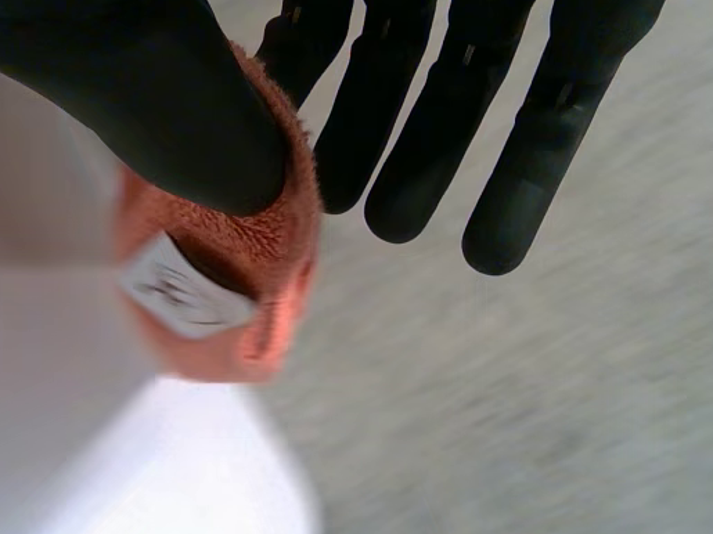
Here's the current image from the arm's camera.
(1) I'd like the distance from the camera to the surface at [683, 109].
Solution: 528 millimeters.
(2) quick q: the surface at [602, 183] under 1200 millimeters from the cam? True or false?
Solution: True.
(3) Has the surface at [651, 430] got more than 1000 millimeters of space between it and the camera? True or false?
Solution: False.
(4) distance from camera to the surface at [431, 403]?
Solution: 584 millimeters.
